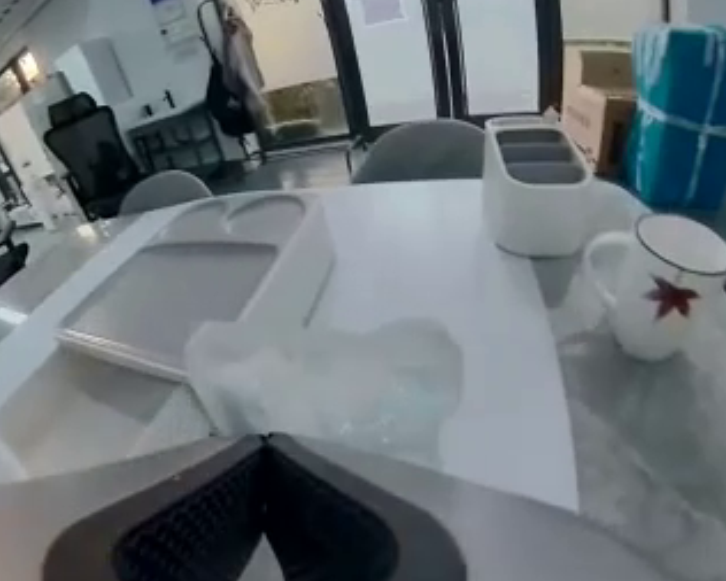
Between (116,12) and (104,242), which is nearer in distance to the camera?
(104,242)

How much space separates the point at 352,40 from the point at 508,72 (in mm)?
1203

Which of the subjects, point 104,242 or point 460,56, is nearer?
point 104,242

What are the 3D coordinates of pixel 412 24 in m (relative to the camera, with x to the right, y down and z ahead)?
(0.464, -1.929, 2.196)

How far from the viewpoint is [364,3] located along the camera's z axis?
6.982 feet

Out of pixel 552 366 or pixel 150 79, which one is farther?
pixel 150 79

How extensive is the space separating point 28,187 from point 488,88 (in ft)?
18.56

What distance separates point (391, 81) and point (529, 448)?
113.95 inches

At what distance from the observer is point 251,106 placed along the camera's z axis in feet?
7.89

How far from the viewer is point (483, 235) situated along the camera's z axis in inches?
15.69

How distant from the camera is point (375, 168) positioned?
27.22 inches

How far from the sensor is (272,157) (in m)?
3.08

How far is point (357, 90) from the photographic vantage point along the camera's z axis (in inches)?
102.03

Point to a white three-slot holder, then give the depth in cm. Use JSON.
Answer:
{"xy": [534, 187], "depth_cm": 32.6}

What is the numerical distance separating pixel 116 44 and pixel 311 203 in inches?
138.91

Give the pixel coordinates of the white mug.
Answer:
[667,285]

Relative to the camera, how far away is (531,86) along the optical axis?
235.6 centimetres

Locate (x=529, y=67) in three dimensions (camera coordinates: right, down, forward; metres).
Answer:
(1.311, -1.585, 2.268)

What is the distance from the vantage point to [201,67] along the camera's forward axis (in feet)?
7.53
